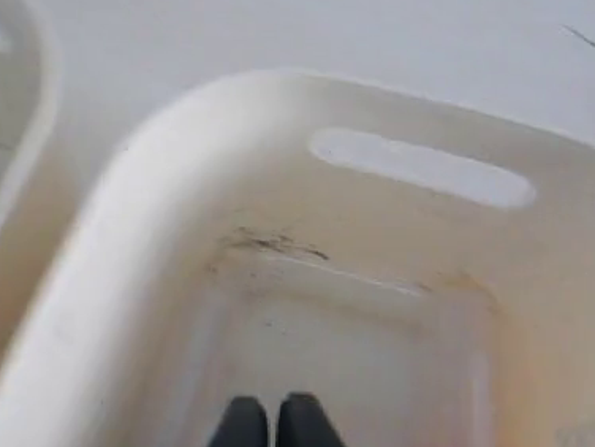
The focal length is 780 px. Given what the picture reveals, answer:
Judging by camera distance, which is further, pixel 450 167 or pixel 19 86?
pixel 450 167

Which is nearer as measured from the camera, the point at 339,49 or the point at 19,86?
the point at 19,86

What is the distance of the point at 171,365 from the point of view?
0.341 metres

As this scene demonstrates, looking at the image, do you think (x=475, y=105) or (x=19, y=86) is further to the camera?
(x=475, y=105)

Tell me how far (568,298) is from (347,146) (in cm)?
14.7

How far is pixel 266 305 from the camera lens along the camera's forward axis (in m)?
0.354

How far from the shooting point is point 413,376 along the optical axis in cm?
34.4

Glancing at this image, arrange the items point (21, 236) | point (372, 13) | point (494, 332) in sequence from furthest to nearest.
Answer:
point (372, 13) → point (494, 332) → point (21, 236)

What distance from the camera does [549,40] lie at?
0.411 meters

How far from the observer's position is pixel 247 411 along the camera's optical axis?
0.108m

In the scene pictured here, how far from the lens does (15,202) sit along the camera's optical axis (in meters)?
0.229

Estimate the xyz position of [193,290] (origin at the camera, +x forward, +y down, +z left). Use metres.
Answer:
(0.352, 0.031, 0.047)

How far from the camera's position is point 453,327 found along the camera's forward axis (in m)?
0.342

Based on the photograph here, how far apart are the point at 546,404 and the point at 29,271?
21.6 centimetres

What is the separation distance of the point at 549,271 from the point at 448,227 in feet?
0.122

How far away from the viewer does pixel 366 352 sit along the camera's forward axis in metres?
0.348

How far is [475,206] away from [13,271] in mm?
151

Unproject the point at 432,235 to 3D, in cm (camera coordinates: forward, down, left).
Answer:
(29.0, 0.4, -5.0)

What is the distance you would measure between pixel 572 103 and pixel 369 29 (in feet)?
0.358

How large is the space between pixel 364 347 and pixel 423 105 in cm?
14.0

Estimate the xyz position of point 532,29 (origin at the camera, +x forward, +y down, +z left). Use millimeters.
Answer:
(414, -100, -122)

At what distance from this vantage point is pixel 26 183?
0.233 metres

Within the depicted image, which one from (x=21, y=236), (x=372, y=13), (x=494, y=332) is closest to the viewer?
(x=21, y=236)
